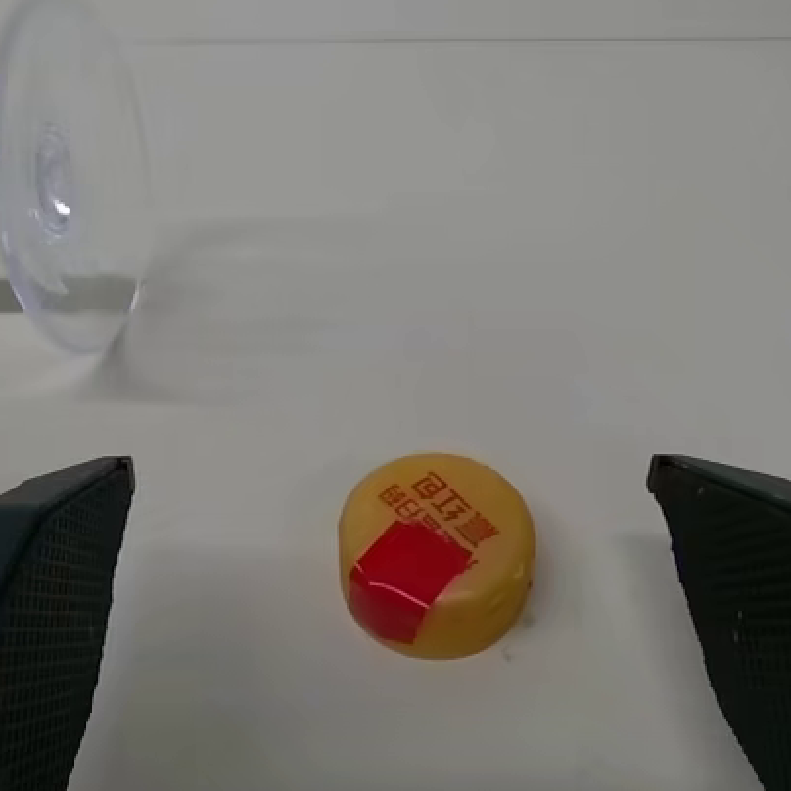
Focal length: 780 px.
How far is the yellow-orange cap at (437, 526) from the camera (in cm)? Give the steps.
True size ≈ 2.9 cm
Opposite edges: (437, 455), (437, 656)
Size in pixels = 656 - 455 = 201 px
Depth = focal length · true size / size in pixels = 780 · 2.9 / 201 = 11.3 cm
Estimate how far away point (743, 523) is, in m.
0.081
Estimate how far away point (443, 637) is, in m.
0.108
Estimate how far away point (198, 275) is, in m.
0.180
